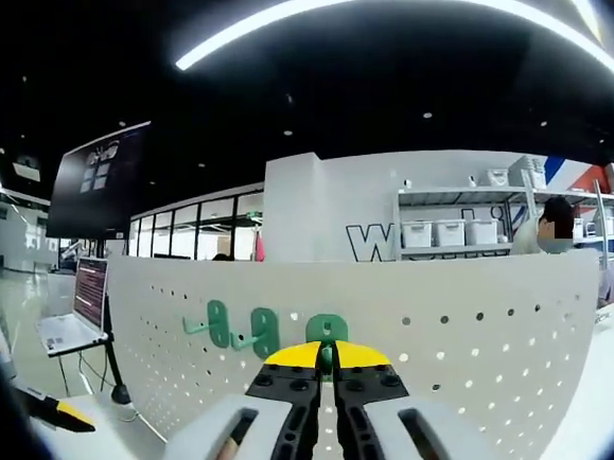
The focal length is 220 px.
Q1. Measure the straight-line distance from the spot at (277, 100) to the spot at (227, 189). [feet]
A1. It comes to 7.2 ft.

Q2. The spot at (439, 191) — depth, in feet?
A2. 6.1 ft from the camera.

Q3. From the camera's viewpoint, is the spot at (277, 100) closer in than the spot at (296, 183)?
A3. Yes

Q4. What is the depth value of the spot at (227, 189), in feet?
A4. Approximately 12.9 ft.

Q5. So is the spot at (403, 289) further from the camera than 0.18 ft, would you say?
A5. Yes

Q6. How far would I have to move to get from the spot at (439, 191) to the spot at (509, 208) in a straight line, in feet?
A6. About 3.9 ft, straight-line.

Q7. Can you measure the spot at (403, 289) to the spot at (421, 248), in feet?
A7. Estimated: 6.4 ft.

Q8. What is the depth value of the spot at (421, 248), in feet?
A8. Close to 6.0 ft.

